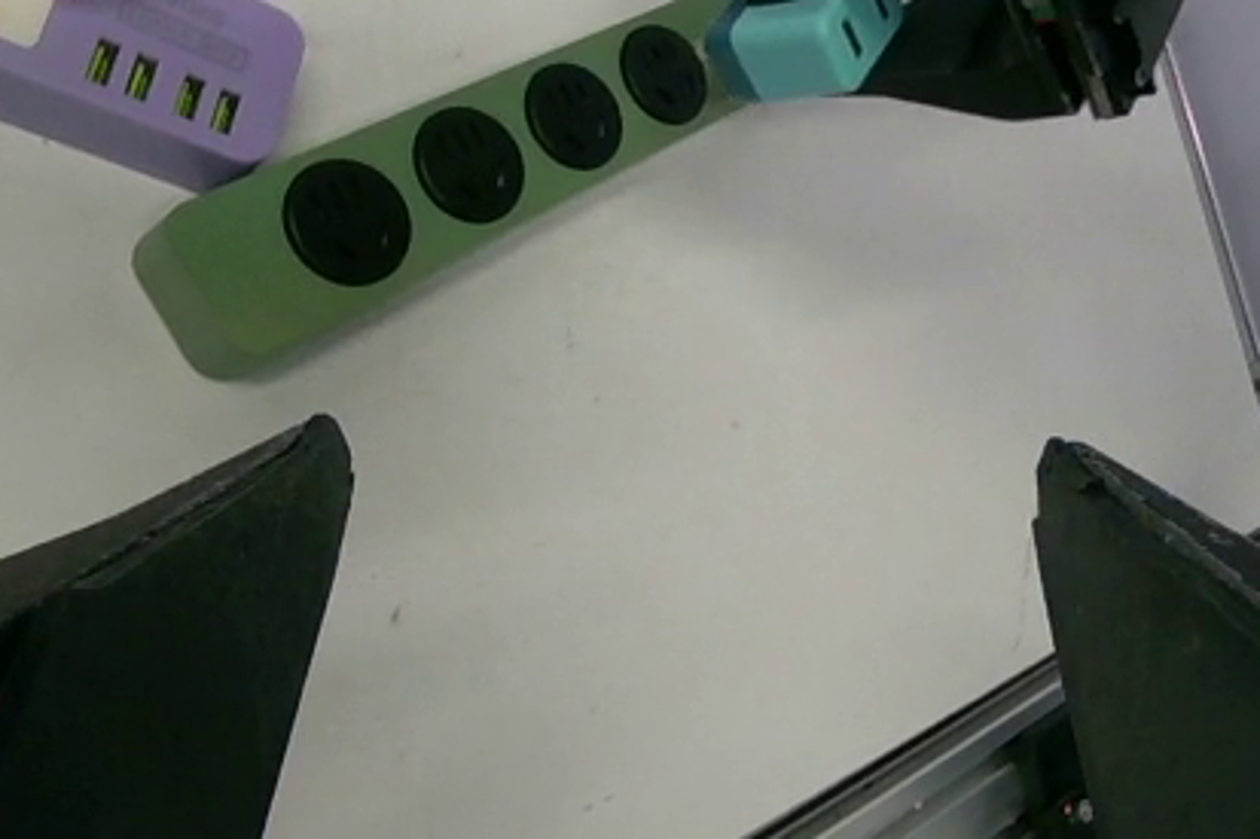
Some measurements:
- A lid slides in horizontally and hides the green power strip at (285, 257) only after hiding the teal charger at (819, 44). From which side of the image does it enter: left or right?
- Right.
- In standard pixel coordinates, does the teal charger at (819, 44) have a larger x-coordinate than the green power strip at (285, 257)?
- Yes.
